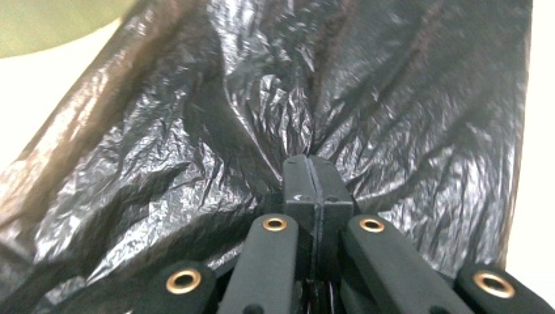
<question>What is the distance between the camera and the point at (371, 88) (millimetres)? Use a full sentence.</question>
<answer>The range from the camera to the point at (371, 88) is 168 millimetres.</answer>
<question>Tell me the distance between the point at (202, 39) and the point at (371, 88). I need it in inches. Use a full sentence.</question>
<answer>The segment joining the point at (202, 39) and the point at (371, 88) has a length of 4.3 inches.</answer>
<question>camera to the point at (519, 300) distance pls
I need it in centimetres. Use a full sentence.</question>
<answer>Measured from the camera, the point at (519, 300) is 5.0 centimetres away.</answer>
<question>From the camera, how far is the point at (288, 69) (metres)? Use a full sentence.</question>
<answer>The camera is separated from the point at (288, 69) by 0.174 metres.</answer>
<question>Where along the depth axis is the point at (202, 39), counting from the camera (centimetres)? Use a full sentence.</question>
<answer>From where the picture was taken, the point at (202, 39) is about 18.2 centimetres away.</answer>
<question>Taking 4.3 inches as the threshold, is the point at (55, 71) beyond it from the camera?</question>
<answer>Yes.</answer>
